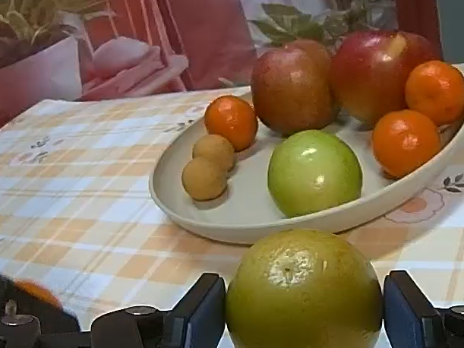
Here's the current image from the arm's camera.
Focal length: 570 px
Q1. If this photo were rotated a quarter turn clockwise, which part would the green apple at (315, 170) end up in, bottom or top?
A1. bottom

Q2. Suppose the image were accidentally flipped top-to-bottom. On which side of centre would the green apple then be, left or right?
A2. right

